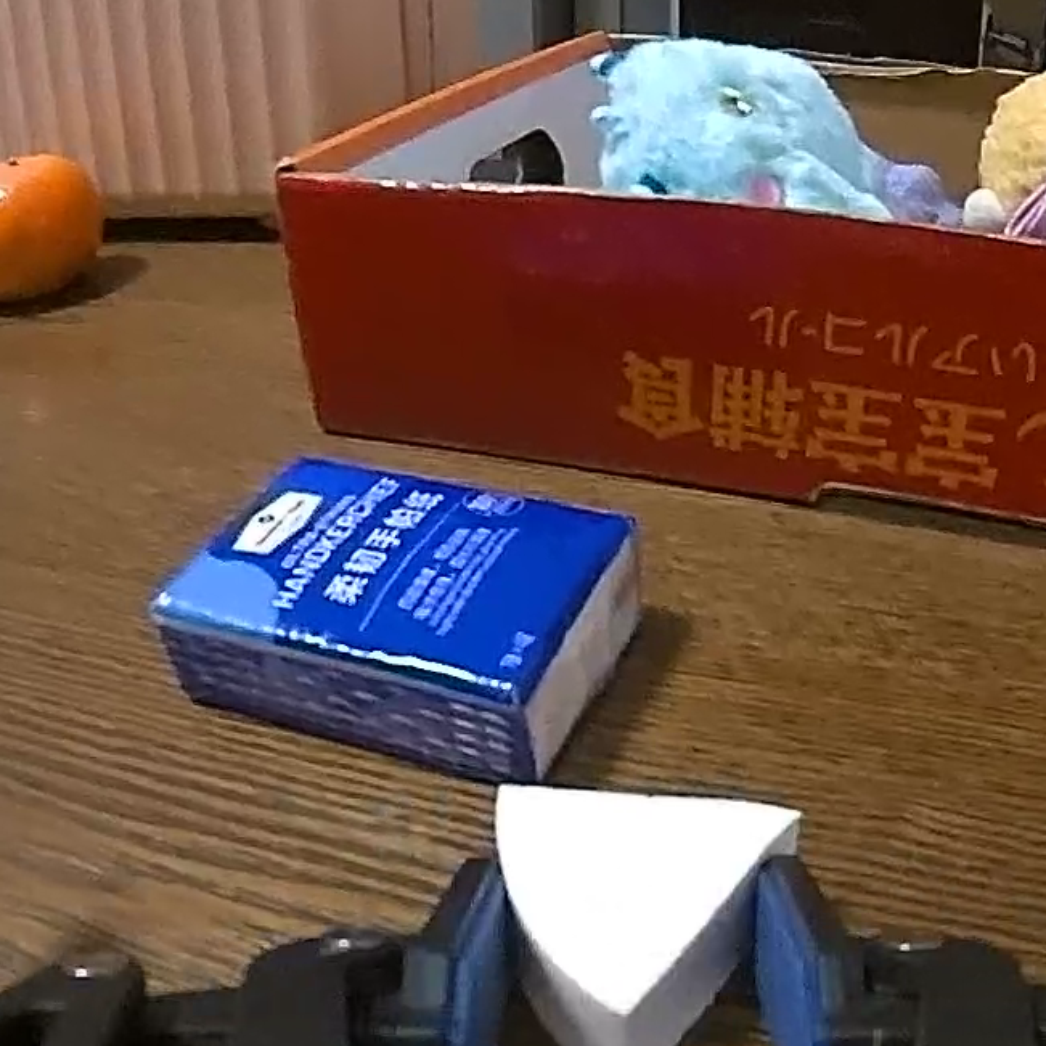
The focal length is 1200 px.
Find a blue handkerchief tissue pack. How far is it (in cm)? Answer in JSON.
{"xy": [399, 630], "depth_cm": 19.2}
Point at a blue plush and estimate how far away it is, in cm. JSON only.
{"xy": [728, 124], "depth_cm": 25.5}
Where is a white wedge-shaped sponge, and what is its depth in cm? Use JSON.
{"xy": [640, 919], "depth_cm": 13.5}
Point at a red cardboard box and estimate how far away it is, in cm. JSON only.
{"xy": [1033, 429], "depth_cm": 23.9}
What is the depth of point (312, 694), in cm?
19.9
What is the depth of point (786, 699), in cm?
21.5
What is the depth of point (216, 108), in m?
0.414
